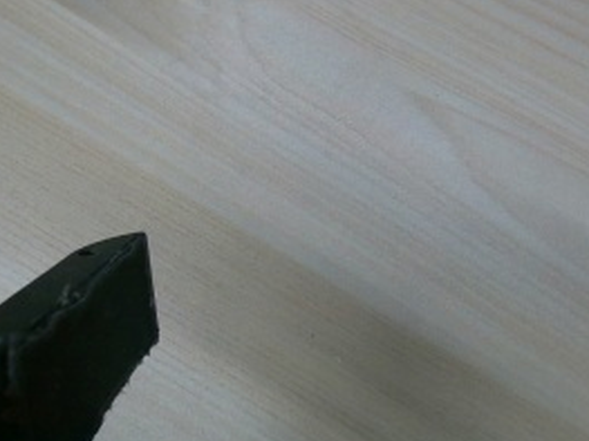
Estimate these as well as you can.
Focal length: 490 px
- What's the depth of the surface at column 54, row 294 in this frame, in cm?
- roughly 7.3 cm
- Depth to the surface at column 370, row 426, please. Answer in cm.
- roughly 14.2 cm
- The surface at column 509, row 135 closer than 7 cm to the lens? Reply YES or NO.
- NO
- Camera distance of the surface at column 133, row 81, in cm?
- roughly 17.1 cm
